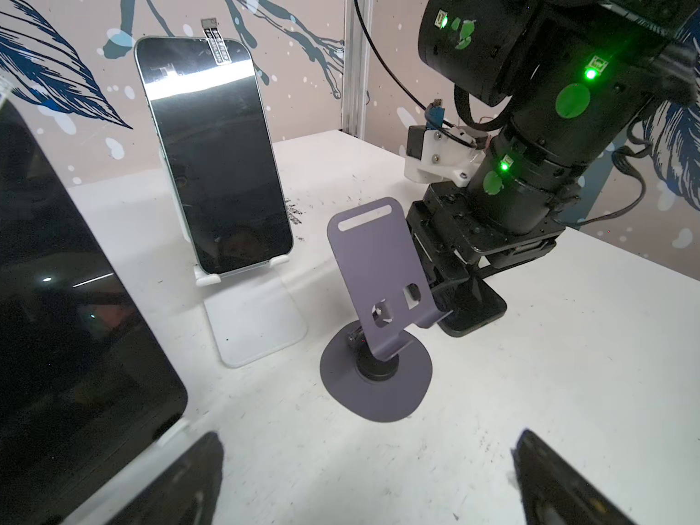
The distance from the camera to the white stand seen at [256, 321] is 251 millimetres.
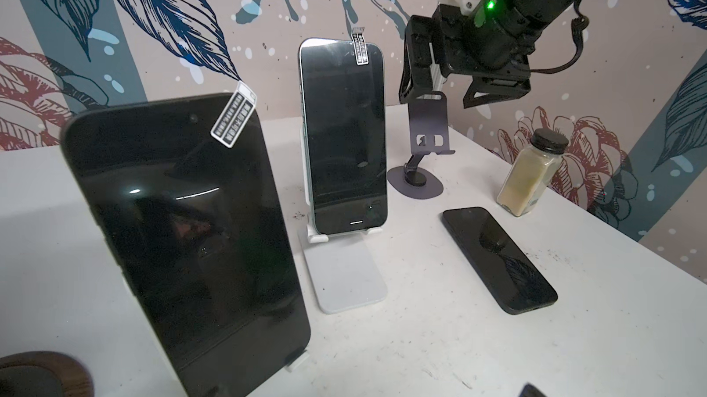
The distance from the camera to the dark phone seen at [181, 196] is 126 millimetres.
